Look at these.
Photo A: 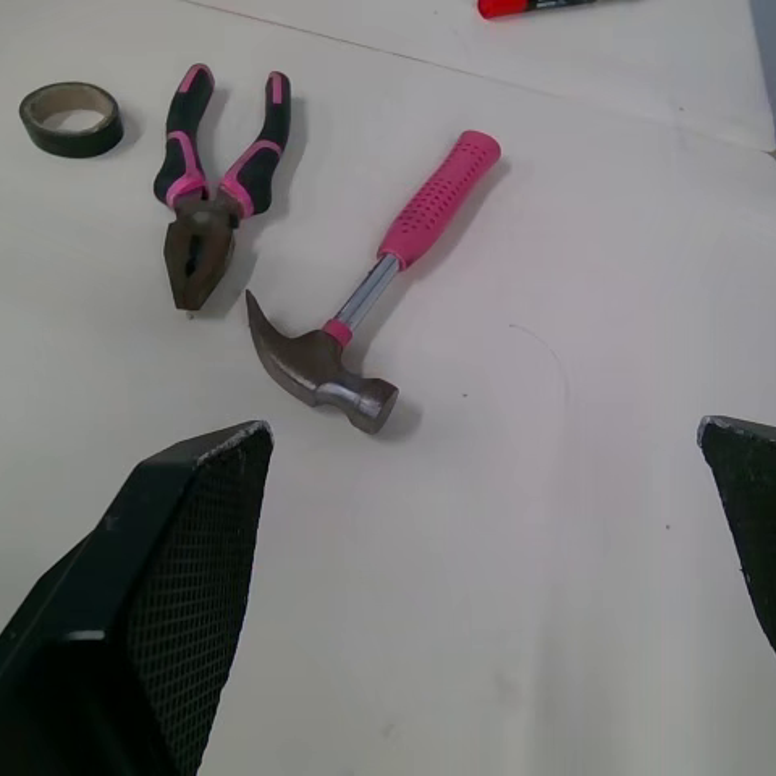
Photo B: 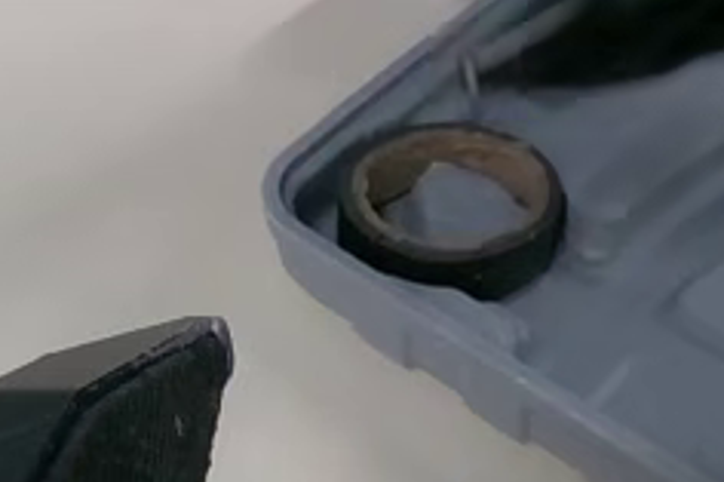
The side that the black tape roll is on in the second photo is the right.
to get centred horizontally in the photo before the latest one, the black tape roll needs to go right.
